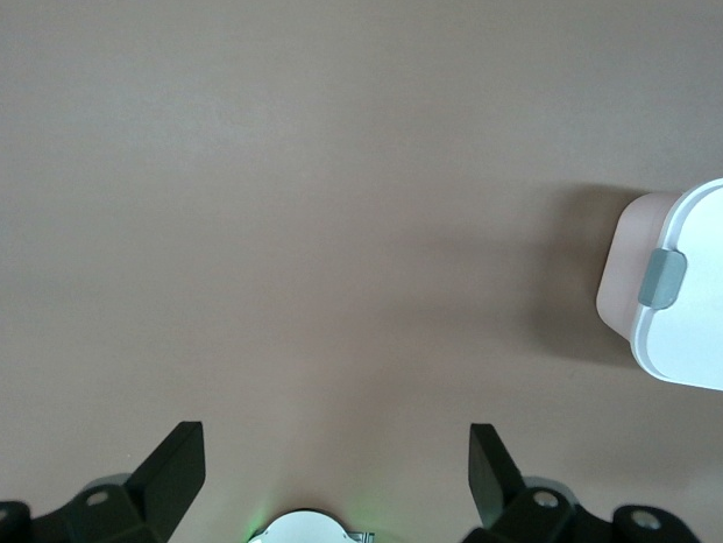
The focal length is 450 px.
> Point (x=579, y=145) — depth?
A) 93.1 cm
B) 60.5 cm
B
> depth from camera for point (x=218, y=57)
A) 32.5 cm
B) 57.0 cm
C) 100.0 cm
B
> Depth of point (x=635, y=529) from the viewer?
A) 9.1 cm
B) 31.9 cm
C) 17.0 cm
A
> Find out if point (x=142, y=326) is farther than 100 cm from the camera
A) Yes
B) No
B
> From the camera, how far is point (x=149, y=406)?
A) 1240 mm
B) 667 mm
B
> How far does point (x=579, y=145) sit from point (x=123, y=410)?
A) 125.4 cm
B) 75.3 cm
B
